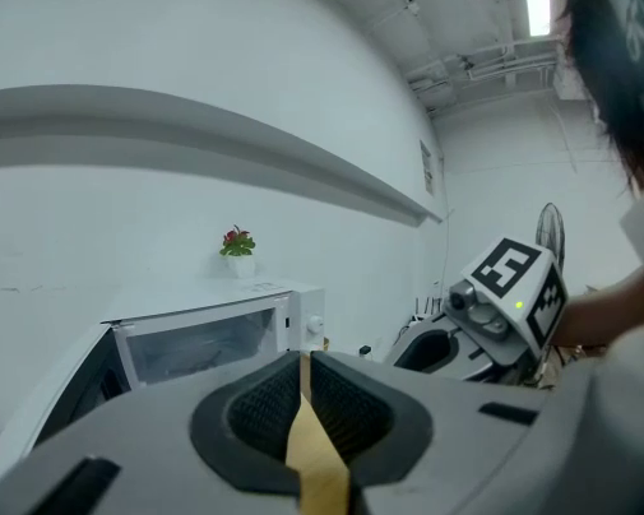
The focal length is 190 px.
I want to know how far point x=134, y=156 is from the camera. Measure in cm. about 37.5 centimetres
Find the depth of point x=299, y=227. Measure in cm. about 83.8 centimetres
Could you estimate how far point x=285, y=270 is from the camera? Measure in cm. about 78.9 centimetres
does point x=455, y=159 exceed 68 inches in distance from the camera yep
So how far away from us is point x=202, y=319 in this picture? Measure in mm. about 279 millimetres
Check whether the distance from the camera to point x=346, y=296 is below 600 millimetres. nope
